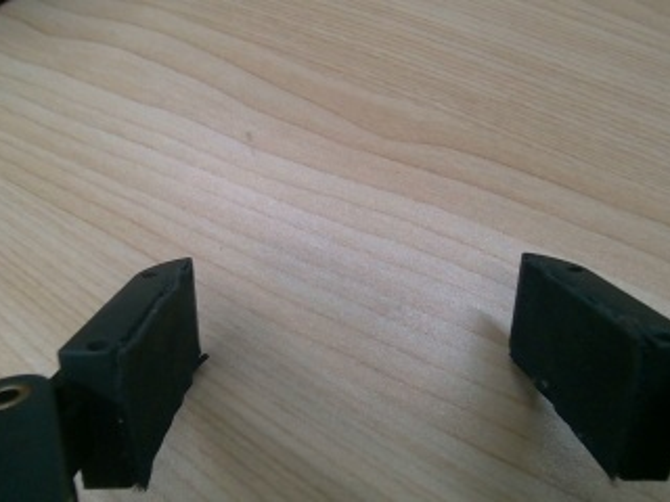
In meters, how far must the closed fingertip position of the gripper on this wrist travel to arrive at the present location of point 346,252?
0.010

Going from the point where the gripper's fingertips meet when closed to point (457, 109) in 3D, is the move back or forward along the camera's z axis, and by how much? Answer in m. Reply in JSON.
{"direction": "forward", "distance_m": 0.033}

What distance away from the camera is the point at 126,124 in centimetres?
14.2

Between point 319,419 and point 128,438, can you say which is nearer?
point 128,438

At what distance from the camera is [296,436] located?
0.321 ft

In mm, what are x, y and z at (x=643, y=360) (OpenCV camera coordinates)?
(41, 15, 62)

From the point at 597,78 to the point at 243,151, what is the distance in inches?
4.72

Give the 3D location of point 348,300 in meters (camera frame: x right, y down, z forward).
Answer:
(0.003, 0.012, 0.113)

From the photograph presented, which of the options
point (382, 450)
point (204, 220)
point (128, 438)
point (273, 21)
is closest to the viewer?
point (128, 438)

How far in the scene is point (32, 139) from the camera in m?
0.138

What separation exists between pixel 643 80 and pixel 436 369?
0.125 m

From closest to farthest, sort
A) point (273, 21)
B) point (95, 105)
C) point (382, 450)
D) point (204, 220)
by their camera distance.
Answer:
point (382, 450) → point (204, 220) → point (95, 105) → point (273, 21)

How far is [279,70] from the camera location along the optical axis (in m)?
0.155

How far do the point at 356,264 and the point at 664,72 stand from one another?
0.422 ft

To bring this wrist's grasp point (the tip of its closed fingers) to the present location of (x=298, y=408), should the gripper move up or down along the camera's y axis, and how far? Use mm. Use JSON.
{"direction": "down", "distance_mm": 29}

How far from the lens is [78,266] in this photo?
11.7 centimetres

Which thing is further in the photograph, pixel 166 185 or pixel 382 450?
pixel 166 185

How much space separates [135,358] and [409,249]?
0.251 feet

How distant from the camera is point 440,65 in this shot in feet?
0.514

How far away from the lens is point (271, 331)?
0.358 feet

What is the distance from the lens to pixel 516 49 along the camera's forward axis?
161 mm

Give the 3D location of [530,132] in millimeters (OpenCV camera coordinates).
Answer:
(60, -36, 142)

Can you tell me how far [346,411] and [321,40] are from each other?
12.8cm

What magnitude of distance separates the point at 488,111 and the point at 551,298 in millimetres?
85

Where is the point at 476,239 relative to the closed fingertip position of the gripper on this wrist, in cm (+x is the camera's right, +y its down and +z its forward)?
(3.3, -1.0, 1.0)

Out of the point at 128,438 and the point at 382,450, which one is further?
the point at 382,450

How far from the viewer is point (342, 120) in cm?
14.3
